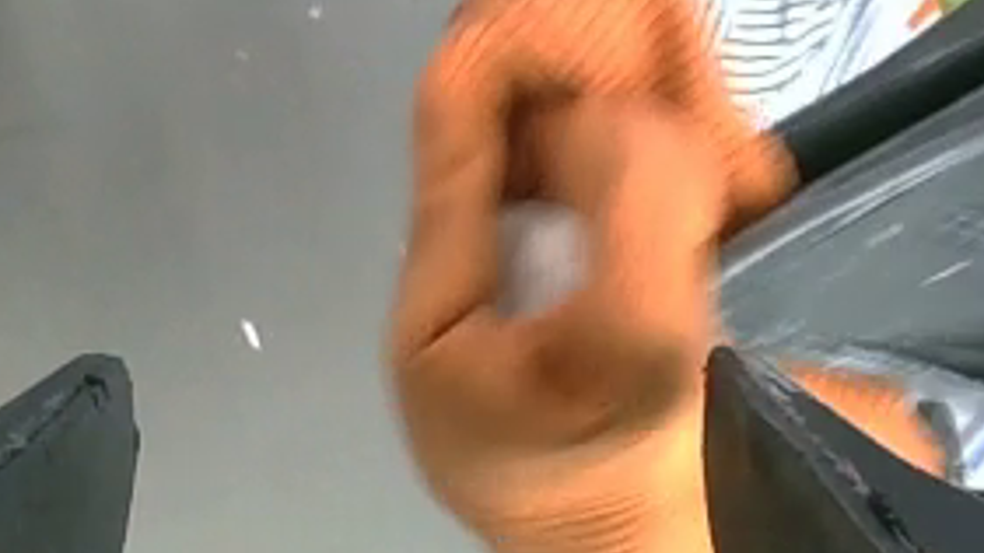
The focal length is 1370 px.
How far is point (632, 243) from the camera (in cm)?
14.4
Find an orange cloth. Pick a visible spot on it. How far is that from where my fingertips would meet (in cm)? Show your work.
Where the fingertips would meet: pixel (411, 385), depth: about 14.9 cm
Orange cloth: pixel (576, 85), depth: about 15.8 cm
Ahead = object depth - fingertip depth = 15.8 - 14.9 = 0.9 cm
Right of the fingertips: about 1.9 cm
Down from the fingertips: about -3.3 cm
Straight-line distance = sqrt(ahead^2 + right^2 + down^2) = sqrt(0.9^2 + 1.9^2 + (-3.3)^2) = 3.9 cm
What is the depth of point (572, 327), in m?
0.146
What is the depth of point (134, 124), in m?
0.328
